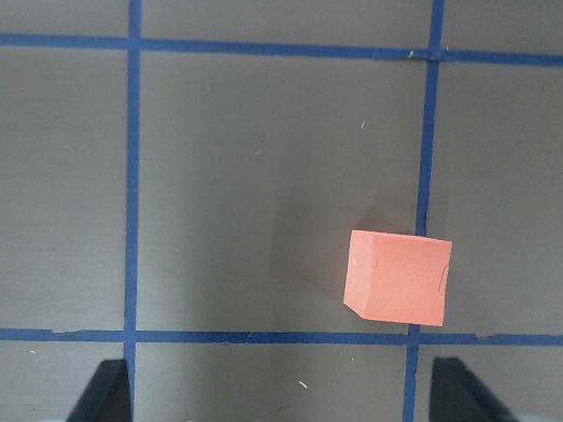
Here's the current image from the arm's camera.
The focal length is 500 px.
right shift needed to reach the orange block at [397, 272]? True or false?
True.
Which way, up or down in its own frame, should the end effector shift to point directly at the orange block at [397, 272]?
Down.
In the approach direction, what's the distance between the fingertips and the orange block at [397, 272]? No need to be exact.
About 23 cm.
